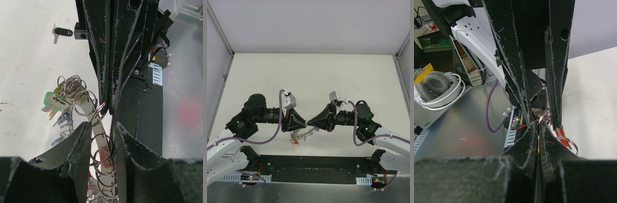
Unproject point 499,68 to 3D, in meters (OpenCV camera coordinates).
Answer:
(-0.038, -0.083, 0.474)

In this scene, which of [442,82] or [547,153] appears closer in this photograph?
[547,153]

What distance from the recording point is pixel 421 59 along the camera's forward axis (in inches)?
110.80

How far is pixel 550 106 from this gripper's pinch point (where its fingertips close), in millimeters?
18

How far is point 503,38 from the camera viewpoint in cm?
14.0

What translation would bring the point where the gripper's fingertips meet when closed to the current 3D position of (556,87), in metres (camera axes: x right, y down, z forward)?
(0.013, -0.030, -0.005)

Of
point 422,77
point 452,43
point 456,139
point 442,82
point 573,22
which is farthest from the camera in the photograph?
point 422,77

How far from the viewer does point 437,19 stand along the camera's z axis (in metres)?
0.458

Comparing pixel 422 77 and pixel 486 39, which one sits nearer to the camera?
pixel 486 39

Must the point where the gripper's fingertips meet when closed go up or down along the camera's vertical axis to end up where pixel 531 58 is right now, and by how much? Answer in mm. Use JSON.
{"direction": "up", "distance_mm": 57}

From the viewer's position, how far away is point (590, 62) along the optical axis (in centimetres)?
61.2

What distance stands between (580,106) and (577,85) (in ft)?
0.308

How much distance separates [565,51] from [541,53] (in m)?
0.025

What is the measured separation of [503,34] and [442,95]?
2.106 feet

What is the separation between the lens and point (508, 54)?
0.145m

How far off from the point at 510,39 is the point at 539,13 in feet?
0.097

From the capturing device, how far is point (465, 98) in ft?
2.548

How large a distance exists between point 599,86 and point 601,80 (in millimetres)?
27

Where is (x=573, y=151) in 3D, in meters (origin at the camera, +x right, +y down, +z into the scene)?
(0.128, 0.111, 0.391)

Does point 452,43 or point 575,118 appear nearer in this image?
point 575,118

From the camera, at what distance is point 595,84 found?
0.522m

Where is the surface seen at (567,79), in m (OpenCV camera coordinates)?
(0.176, -0.074, 0.595)

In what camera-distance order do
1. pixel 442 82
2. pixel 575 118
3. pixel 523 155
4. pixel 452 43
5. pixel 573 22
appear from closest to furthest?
pixel 523 155
pixel 575 118
pixel 573 22
pixel 452 43
pixel 442 82

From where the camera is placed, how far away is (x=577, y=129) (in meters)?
0.435

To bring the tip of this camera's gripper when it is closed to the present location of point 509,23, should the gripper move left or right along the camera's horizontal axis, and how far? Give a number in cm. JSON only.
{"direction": "left", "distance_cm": 2.3}

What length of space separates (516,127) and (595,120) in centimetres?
21.9

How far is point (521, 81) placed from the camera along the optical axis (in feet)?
0.489
